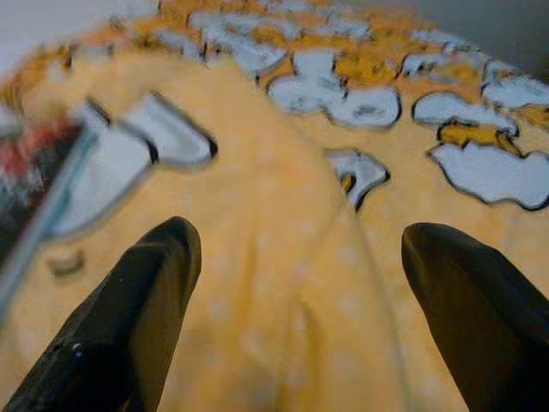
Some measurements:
Prompt: Is the surface at (19, 251) more than 40 centimeters from where the picture was taken? Reply YES or NO.
Response: NO

Prompt: how far away is the surface at (467, 383) from the camera in this shot
Round it.
Response: 7 centimeters

Prompt: The surface at (515, 338) to the surface at (286, 195), how far? Round it.
Response: 16 centimeters

Prompt: How far is the surface at (286, 195) from me, looking through this camera? Round it.
Response: 21 centimeters

Prompt: How far do you reckon the surface at (467, 383) is from the surface at (119, 171)? Round it.
Response: 23 centimeters

